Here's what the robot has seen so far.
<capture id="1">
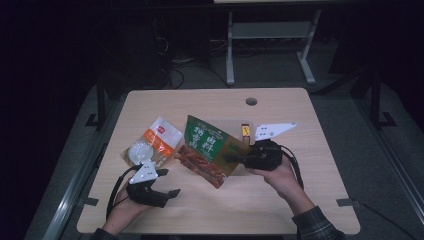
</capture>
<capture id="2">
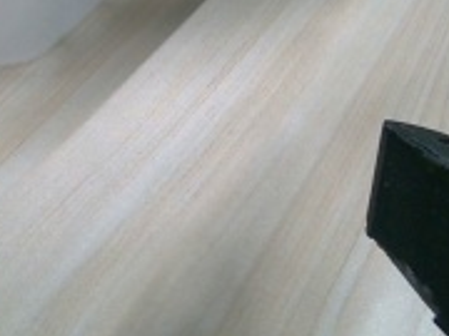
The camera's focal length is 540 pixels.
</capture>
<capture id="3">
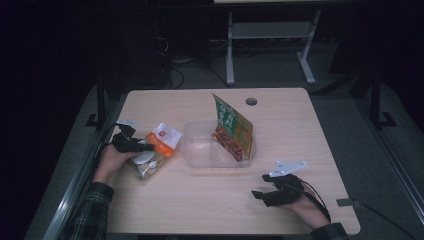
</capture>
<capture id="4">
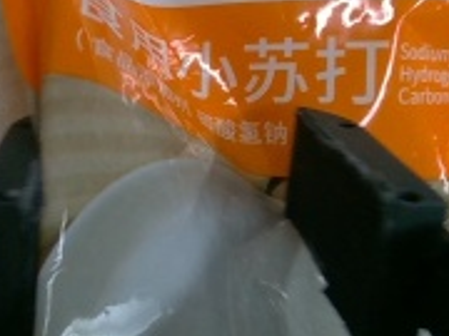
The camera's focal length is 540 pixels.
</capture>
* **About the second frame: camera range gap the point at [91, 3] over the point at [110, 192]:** 29 mm
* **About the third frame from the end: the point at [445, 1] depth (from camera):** 240 mm
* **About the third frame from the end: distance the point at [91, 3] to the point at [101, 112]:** 47 mm
